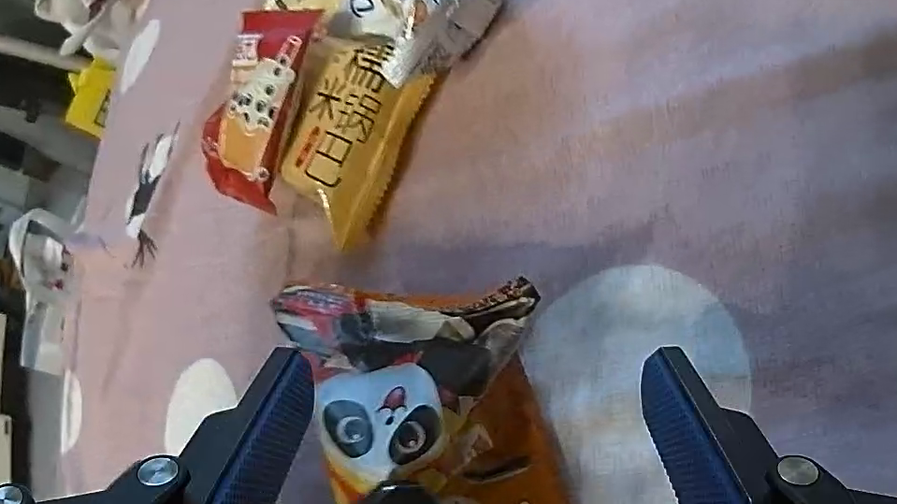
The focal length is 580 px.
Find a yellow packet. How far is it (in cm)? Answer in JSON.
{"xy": [341, 158], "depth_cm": 19.7}
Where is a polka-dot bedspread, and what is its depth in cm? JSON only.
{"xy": [730, 120], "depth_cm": 14.8}
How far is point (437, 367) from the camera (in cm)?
12.3
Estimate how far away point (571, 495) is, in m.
0.14
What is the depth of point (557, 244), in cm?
16.6
